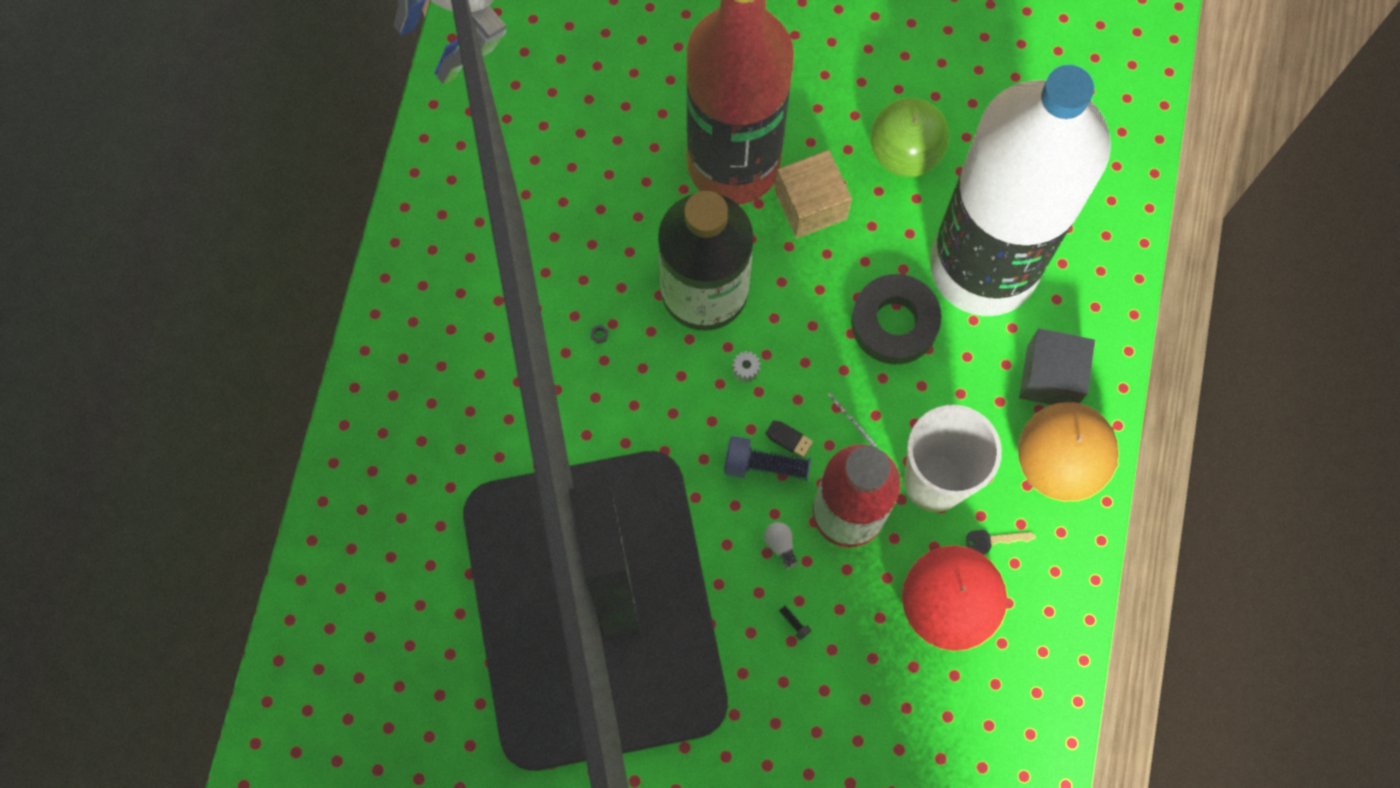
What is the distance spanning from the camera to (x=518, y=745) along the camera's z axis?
1.213 m

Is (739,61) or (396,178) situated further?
(396,178)

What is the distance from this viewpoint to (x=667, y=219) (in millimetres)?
1209

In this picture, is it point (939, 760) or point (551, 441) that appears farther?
point (939, 760)

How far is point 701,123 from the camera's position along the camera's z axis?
1222 mm

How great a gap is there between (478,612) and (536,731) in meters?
0.099

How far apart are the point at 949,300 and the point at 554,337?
0.313m

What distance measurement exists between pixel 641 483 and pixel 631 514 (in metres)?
0.025

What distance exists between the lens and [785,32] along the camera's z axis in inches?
45.92

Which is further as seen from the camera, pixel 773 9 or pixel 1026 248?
pixel 773 9

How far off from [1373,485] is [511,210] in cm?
81.4

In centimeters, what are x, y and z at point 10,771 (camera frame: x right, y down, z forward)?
(-52.9, 29.0, 127.8)

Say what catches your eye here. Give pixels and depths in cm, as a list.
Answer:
- gear [748, 362]: 129.4 cm
- monitor [515, 563]: 125.0 cm

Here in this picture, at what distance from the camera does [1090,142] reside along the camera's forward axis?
1.072 metres

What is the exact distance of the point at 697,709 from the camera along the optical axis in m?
1.221

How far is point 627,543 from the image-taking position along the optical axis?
4.118ft

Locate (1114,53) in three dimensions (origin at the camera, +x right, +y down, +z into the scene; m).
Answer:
(0.344, -0.282, 1.381)

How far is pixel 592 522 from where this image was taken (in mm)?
985
